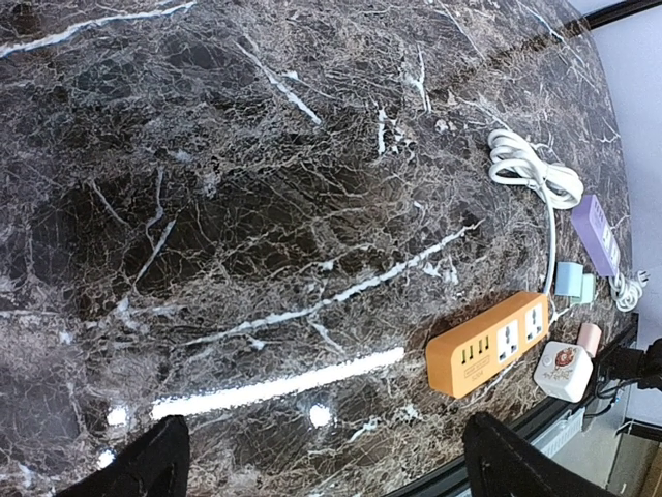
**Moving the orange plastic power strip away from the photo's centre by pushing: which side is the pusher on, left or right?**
left

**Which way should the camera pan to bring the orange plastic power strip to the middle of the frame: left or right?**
right

